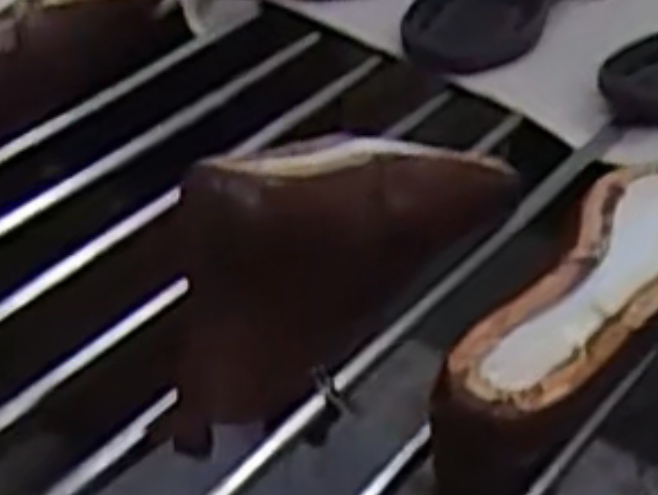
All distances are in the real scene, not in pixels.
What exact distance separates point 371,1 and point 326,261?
1.428 ft

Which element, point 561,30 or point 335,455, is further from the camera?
point 561,30

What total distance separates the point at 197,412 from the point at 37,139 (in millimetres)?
255

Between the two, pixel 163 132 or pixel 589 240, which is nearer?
pixel 589 240

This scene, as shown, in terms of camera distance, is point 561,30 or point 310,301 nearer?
point 310,301

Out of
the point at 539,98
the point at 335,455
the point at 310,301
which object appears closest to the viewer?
the point at 310,301

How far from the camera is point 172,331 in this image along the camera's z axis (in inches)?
28.53

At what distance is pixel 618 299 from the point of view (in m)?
0.657

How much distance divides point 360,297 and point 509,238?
0.467 ft

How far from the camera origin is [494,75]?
972 millimetres

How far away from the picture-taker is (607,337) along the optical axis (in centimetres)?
63.7

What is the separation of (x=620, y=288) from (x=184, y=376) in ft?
0.761

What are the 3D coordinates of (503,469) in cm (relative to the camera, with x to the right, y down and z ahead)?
(8.3, 10.5, 63.7)

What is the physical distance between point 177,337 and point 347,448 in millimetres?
215

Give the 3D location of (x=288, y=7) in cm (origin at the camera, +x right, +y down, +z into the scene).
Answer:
(-3.0, -17.7, 100.1)

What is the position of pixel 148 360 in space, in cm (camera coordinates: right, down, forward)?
(-9.6, 6.0, 72.8)

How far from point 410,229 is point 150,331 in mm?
150

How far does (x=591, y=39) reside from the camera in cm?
105.2

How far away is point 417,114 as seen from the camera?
949mm

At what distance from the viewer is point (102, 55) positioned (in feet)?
3.086

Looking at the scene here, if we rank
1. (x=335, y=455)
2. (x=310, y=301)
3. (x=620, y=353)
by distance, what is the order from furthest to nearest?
(x=335, y=455), (x=310, y=301), (x=620, y=353)

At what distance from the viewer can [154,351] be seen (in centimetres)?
72.7

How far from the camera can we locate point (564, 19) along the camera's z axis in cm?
105.4
